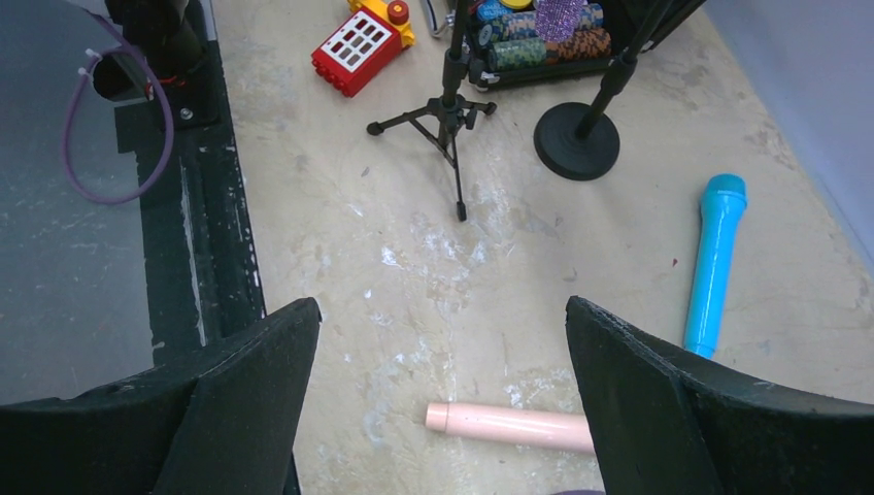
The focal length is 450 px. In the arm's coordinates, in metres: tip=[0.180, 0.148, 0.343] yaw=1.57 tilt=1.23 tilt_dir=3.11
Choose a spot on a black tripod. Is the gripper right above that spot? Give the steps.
Black tripod: pixel (454, 110)
Going straight down, the gripper lands at: (417, 412)
Offset right in the picture: about 0.029 m
Offset up in the picture: about 0.287 m
Picture right, in the arm's axes = (cos(yaw), sin(yaw)) = (cos(1.57), sin(1.57)) = (0.001, 1.000)
Picture up, in the arm's axes = (-sin(yaw), cos(yaw)) = (-1.000, 0.001)
Move = offset right * picture right + offset up * picture up = 0.029 * (0.001, 1.000) + 0.287 * (-1.000, 0.001) = (-0.287, 0.029) m
New position = tip + move = (0.180, 0.148) + (-0.287, 0.029) = (-0.107, 0.177) m
Length of the move = sqrt((-0.287)^2 + 0.029^2) = 0.288 m
Lined up (within 0.02 m)? 0.288 >= 0.02, so no
